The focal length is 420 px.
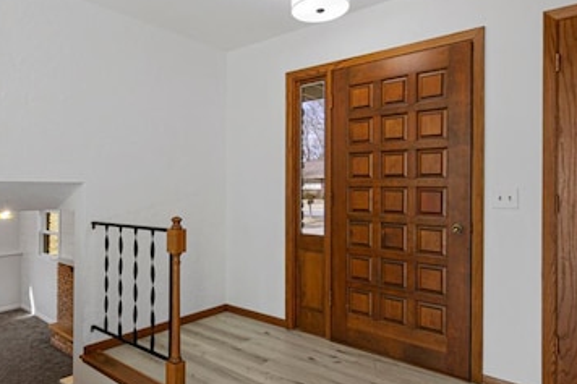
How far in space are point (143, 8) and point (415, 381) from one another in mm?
3076

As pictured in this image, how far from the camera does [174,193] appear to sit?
3.37 meters

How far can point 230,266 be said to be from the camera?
12.6 feet

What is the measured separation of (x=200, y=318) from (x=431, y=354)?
1818mm

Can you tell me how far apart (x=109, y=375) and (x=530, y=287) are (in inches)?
100

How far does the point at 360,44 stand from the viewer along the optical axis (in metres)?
3.13

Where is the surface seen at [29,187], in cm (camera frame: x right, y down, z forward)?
(-174, -3, 251)

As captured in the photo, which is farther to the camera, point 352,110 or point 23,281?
point 23,281

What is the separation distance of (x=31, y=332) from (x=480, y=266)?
5032 mm

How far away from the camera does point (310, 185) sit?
3421mm

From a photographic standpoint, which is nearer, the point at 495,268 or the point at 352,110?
the point at 495,268

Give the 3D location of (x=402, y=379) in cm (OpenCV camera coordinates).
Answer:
(65, 114, 269)

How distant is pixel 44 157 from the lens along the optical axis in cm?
251

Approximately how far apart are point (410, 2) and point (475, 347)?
87.1 inches

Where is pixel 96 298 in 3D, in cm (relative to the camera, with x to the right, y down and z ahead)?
(-142, 79, 284)

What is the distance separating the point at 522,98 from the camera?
2.61 metres

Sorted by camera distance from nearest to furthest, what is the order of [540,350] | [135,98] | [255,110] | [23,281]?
[540,350]
[135,98]
[255,110]
[23,281]

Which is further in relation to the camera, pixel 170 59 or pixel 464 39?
pixel 170 59

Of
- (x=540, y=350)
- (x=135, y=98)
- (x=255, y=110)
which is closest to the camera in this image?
(x=540, y=350)

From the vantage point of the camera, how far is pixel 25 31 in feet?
7.81

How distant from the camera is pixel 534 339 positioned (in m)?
2.57

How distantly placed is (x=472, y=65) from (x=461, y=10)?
1.19 ft

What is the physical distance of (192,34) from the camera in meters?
3.42
